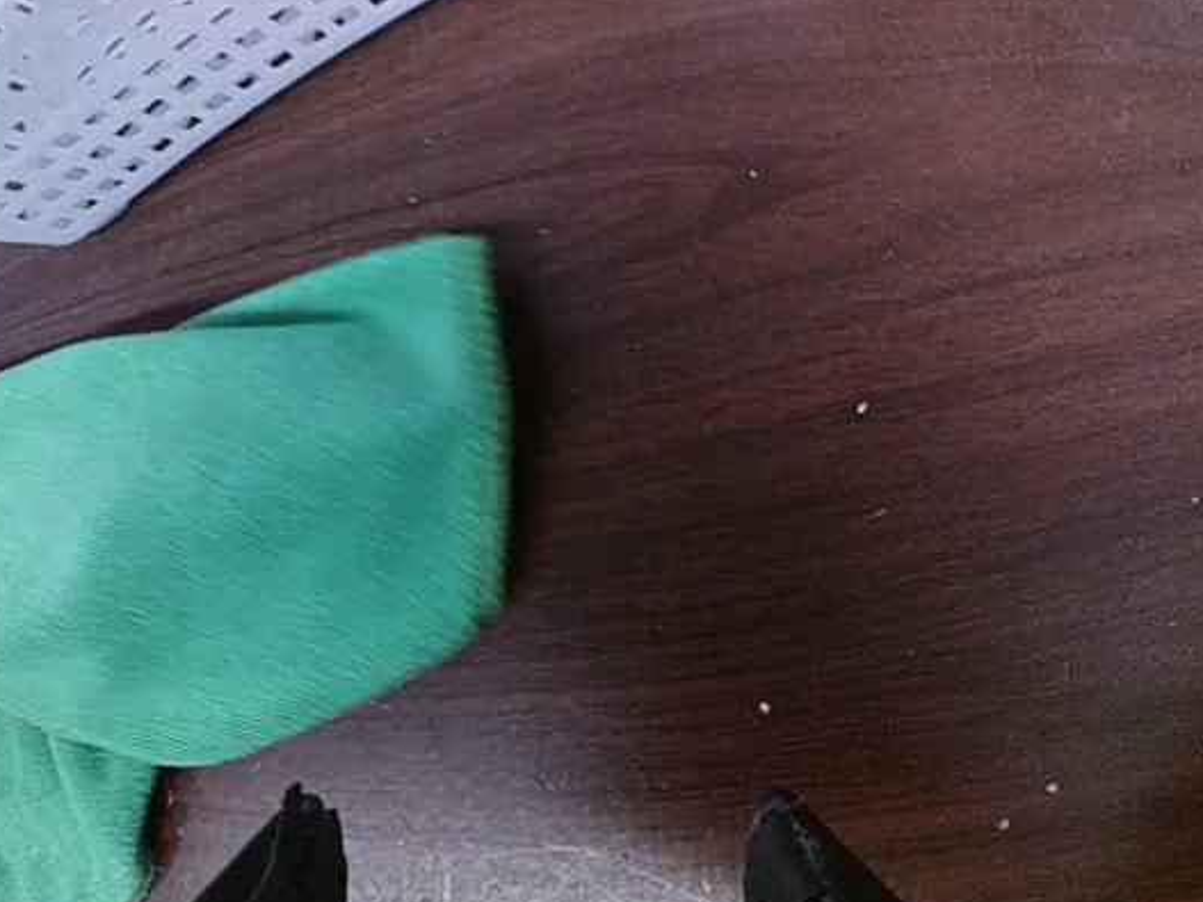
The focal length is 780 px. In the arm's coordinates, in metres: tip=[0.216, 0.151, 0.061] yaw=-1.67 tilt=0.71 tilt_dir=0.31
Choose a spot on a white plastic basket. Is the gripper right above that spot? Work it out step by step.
White plastic basket: pixel (17, 46)
Where the gripper would land: (630, 755)
Gap right in the picture ≈ -0.101 m
Gap up in the picture ≈ 0.140 m
Picture right, in the arm's axes = (cos(yaw), sin(yaw)) = (cos(-1.67), sin(-1.67)) = (-0.099, -0.995)
Picture up, in the arm's axes = (-sin(yaw), cos(yaw)) = (0.995, -0.099)
Move = gap right × picture right + gap up × picture up = -0.101 × (-0.099, -0.995) + 0.140 × (0.995, -0.099) = (0.149, 0.087) m
New position = tip + move = (0.216, 0.151) + (0.149, 0.087) = (0.365, 0.238) m
Distance to move = √(0.149² + 0.087²) = 0.173 m
Lined up (within 0.02 m)? 0.173 ≥ 0.02, so no
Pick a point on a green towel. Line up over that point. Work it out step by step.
Green towel: pixel (122, 560)
Where the gripper would land: (630, 755)
Gap right in the picture ≈ -0.103 m
Gap up in the picture ≈ 0.038 m
Picture right, in the arm's axes = (cos(yaw), sin(yaw)) = (cos(-1.67), sin(-1.67)) = (-0.099, -0.995)
Picture up, in the arm's axes = (-sin(yaw), cos(yaw)) = (0.995, -0.099)
Move = gap right × picture right + gap up × picture up = -0.103 × (-0.099, -0.995) + 0.038 × (0.995, -0.099) = (0.048, 0.099) m
New position = tip + move = (0.216, 0.151) + (0.048, 0.099) = (0.264, 0.250) m
Distance to move = √(0.048² + 0.099²) = 0.110 m
Already lined up (within 0.02 m)? 0.110 ≥ 0.02, so no
